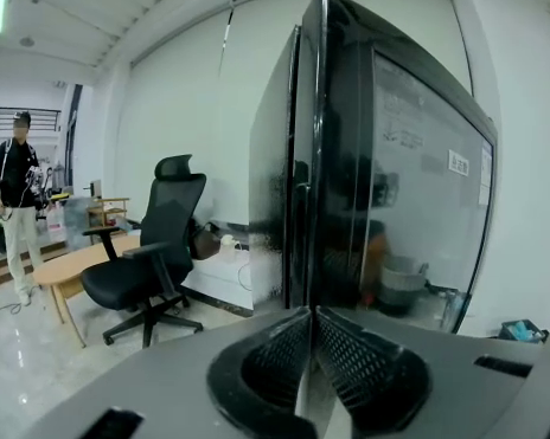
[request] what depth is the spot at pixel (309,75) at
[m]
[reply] The spot at pixel (309,75) sits about 0.094 m away.
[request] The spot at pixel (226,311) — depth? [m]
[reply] Depth: 1.219 m.
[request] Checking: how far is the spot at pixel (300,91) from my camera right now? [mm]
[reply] The depth is 100 mm.
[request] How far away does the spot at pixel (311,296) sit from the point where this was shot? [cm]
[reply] The depth is 10.8 cm.
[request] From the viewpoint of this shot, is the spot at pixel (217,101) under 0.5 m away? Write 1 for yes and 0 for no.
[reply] 0
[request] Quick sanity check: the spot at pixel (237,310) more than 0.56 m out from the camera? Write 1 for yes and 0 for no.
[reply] 1
